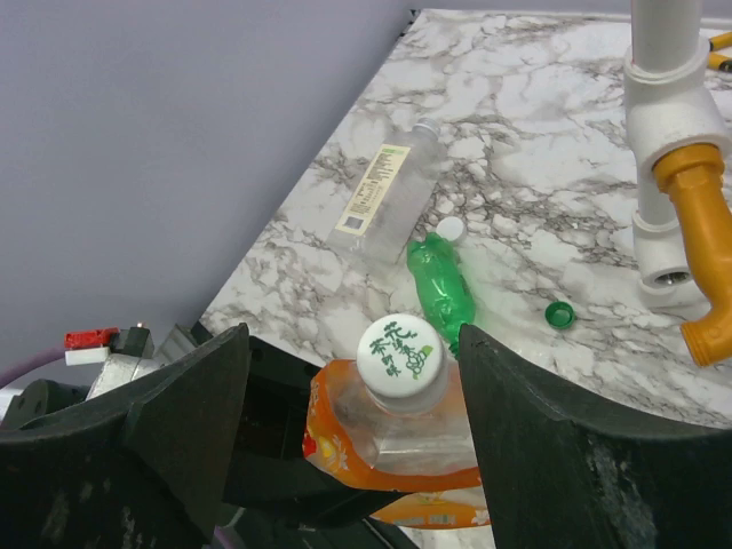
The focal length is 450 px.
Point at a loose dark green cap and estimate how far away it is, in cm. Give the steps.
Location: (559, 313)
Edges: (549, 304), (570, 324)
Span in pixels = √((570 - 549)² + (324 - 304)²) = 29 px
Physical span ≈ 3.0 cm
Depth = focal length · physical span / span in pixels = 450 · 3.0 / 29 = 46.6 cm
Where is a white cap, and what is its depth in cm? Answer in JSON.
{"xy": [453, 229], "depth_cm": 59.6}
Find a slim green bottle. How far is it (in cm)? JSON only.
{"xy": [440, 286], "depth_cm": 52.2}
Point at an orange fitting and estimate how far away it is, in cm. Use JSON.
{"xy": [700, 229], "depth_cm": 19.4}
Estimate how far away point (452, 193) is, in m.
0.634
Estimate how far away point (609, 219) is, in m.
0.515
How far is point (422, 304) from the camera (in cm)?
53.5
